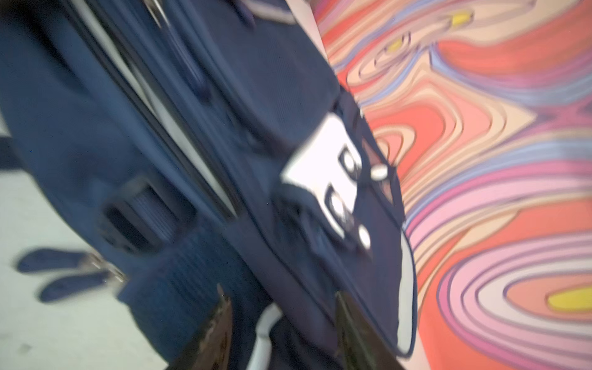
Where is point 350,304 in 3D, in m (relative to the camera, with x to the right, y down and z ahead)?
(0.021, 0.044, 0.084)

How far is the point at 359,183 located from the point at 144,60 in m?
0.202

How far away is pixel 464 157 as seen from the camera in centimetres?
38.1

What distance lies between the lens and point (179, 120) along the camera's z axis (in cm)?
9.6

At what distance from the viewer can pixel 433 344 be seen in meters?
0.397

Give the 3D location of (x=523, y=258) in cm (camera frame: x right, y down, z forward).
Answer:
(34.2, 10.4, 32.7)

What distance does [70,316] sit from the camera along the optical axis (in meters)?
0.108

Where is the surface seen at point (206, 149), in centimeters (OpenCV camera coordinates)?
(-4.4, -1.6, 10.1)

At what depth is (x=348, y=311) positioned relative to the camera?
0.082 m

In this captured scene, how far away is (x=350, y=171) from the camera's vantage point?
215mm

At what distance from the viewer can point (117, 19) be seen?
8.4 cm

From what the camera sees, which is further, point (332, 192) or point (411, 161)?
point (411, 161)

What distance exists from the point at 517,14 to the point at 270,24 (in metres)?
0.449

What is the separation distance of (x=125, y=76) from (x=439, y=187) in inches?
18.29

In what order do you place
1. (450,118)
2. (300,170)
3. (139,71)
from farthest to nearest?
1. (450,118)
2. (300,170)
3. (139,71)

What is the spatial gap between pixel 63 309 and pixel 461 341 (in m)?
0.523

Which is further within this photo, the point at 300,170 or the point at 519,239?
the point at 519,239

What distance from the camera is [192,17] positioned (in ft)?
0.330

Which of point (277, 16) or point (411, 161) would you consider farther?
point (411, 161)

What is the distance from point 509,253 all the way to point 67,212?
51.4 cm

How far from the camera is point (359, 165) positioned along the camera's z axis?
0.242 m

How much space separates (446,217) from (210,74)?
440 mm

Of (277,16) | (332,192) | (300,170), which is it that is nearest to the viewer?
(300,170)
